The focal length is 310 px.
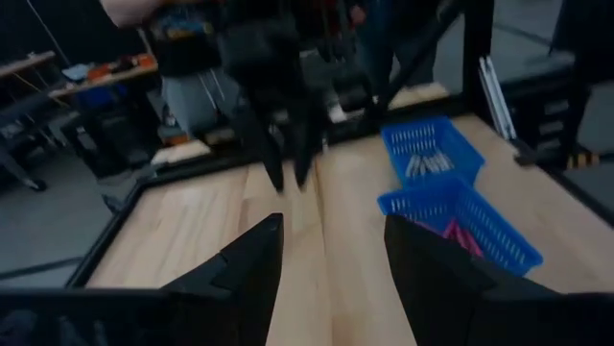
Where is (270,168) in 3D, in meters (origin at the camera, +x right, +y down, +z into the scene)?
(-0.035, -0.006, 0.282)

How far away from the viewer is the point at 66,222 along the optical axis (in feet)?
7.435

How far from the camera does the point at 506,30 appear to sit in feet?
11.154

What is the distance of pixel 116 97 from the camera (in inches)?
109.34

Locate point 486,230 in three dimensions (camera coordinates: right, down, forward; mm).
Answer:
(208, 64, 361)

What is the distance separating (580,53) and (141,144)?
280.2cm

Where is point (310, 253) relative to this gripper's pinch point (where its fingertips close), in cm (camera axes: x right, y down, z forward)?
(-0.8, 8.9, 32.5)

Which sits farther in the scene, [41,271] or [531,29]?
[531,29]

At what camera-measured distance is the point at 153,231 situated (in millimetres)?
566

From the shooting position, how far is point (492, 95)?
557 mm

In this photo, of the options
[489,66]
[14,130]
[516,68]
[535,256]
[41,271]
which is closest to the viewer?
[535,256]

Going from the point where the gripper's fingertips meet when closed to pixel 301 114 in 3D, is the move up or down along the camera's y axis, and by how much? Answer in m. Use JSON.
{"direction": "up", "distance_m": 0.074}

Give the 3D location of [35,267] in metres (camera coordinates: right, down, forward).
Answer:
(-1.703, 0.573, 1.918)

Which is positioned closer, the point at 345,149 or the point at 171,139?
the point at 345,149

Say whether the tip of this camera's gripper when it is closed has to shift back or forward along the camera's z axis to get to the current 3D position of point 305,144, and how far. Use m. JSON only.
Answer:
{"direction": "forward", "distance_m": 0.170}

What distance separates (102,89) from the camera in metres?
2.754

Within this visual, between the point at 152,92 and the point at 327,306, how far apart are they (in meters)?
3.105

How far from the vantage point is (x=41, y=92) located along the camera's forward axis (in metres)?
3.190

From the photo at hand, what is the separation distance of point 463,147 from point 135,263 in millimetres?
553

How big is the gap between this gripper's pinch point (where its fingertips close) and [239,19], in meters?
0.235

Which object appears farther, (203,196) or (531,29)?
(531,29)

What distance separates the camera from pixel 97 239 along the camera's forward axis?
0.557 meters

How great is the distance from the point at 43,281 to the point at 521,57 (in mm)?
3986

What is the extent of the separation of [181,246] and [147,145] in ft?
8.004

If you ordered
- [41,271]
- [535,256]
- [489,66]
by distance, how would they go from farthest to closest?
[41,271]
[489,66]
[535,256]

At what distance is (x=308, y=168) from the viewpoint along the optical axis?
281mm

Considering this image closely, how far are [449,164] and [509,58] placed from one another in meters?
3.005
